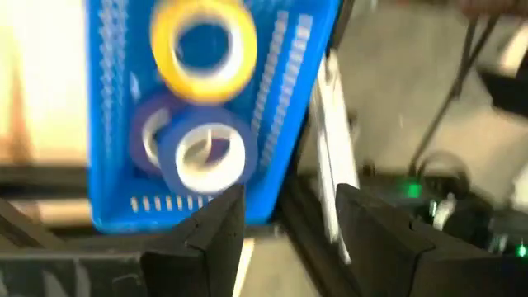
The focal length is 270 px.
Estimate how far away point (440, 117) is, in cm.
155.1
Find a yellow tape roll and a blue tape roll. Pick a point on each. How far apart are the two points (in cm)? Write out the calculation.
Yellow tape roll: pixel (211, 87), depth ≈ 17.1 cm
Blue tape roll: pixel (202, 123), depth ≈ 16.6 cm
Offset across the image ≈ 2.4 cm
Depth offset = 17.1 − 16.6 = 0.5 cm
Distance = √(offset across the image² + depth offset²) = √(2.4² + 0.5²) = 2.5 cm
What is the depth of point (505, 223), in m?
0.29
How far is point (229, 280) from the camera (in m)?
0.08
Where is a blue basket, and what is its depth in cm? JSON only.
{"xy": [136, 205], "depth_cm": 17.6}
